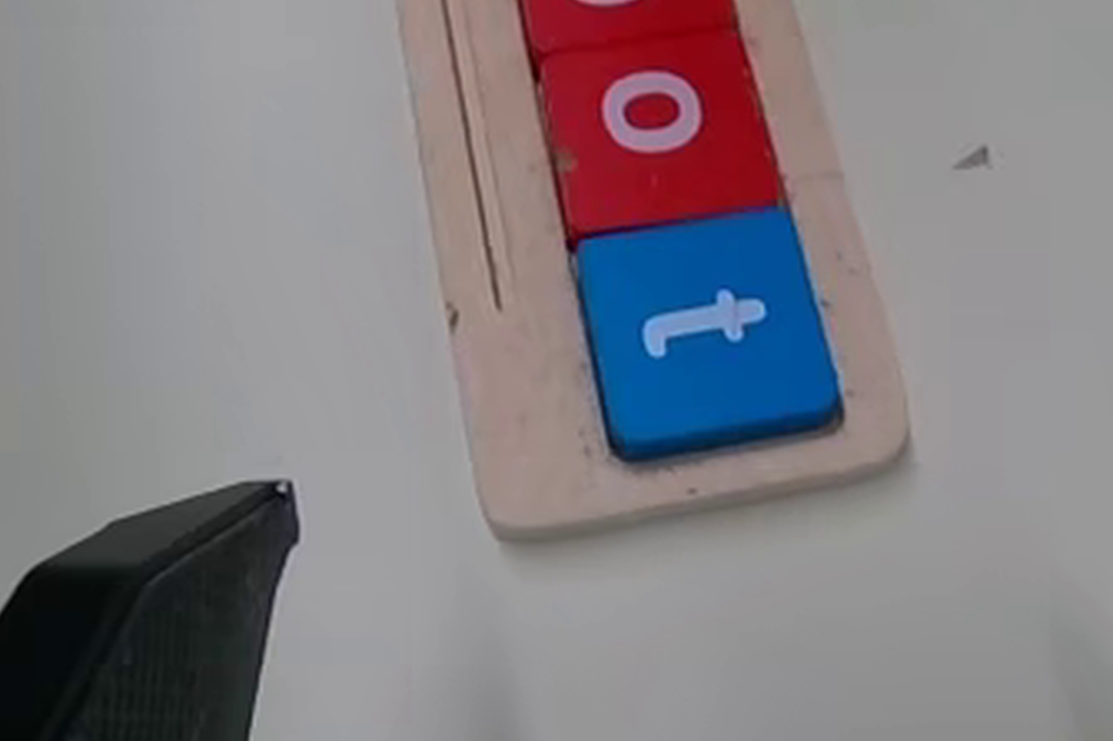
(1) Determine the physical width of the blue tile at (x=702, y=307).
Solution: approx. 0.031 metres
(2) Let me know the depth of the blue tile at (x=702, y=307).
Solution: approx. 0.181 metres
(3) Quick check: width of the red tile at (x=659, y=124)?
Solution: approx. 0.031 metres
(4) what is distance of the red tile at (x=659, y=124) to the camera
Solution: approx. 0.190 metres
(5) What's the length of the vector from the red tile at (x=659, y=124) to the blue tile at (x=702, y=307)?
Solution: approx. 0.029 metres
